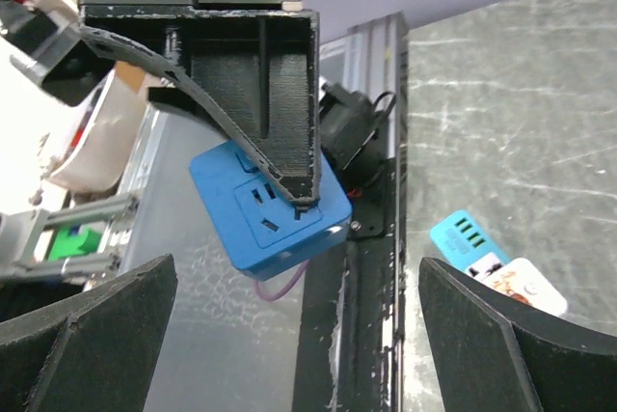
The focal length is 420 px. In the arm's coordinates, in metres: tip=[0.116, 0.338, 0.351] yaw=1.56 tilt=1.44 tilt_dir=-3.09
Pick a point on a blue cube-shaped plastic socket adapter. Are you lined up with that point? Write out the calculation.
Blue cube-shaped plastic socket adapter: pixel (274, 235)
Going straight down, the gripper lands at: (464, 395)
Gap right in the image ≈ -0.020 m
Gap up in the image ≈ 0.025 m
Image right, in the arm's axes = (cos(yaw), sin(yaw)) = (cos(1.56), sin(1.56)) = (0.011, 1.000)
Image up, in the arm's axes = (-sin(yaw), cos(yaw)) = (-1.000, 0.011)
Move = gap right × image right + gap up × image up = -0.020 × (0.011, 1.000) + 0.025 × (-1.000, 0.011) = (-0.025, -0.020) m
Goal = tip + move = (0.116, 0.338) + (-0.025, -0.020) = (0.091, 0.318) m
Distance to move = √((-0.025)² + (-0.020)²) = 0.032 m
Lined up (within 0.02 m)? 0.032 ≥ 0.02, so no
